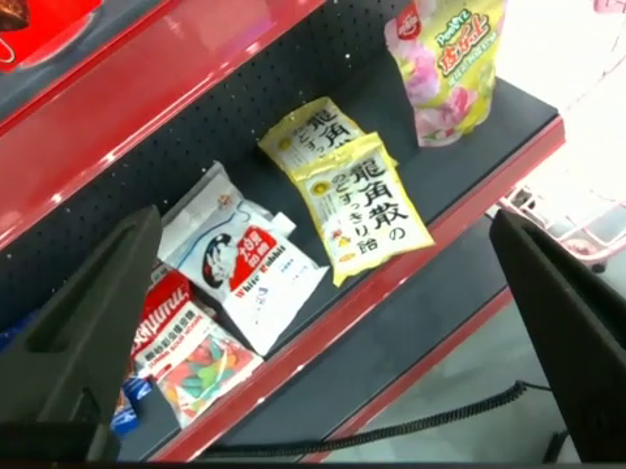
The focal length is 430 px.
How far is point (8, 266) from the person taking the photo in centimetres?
56.2

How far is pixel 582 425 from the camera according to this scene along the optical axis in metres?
0.09

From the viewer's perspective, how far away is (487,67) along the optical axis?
1.820ft

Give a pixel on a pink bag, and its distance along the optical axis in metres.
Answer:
[447,65], 0.519 metres

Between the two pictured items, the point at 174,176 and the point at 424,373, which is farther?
the point at 424,373

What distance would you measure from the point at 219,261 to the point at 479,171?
36.0 cm

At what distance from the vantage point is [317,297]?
544mm

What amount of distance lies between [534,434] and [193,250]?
0.73 meters

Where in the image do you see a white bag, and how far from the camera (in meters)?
[245,267], 0.552 meters

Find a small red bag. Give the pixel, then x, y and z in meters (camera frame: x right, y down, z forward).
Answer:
[187, 345], at (-0.157, 0.140, 0.530)

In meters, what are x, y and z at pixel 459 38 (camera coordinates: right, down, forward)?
(0.168, -0.225, 0.508)

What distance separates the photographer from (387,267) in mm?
546

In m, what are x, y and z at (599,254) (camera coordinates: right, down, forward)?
(0.546, 0.039, 0.847)

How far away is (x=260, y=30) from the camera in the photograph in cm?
20.7

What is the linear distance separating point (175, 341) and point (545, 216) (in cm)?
88.5

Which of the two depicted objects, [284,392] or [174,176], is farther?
[284,392]

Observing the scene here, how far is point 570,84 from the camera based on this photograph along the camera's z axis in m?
1.13

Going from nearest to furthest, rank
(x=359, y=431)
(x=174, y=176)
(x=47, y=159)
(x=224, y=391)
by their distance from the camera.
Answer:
(x=47, y=159)
(x=224, y=391)
(x=174, y=176)
(x=359, y=431)

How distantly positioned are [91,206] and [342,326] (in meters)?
0.38

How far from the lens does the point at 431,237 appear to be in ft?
1.74
